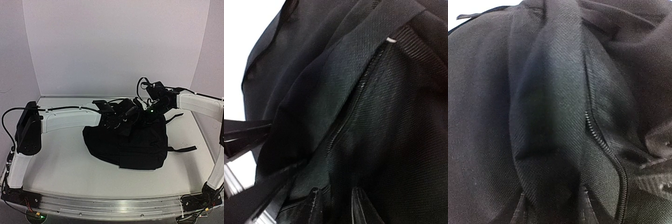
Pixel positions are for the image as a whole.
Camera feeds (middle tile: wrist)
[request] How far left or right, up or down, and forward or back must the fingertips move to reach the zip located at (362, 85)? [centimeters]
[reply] To get to the zip located at (362, 85): 1.1 cm to the right, 6.2 cm up and 2.5 cm forward.
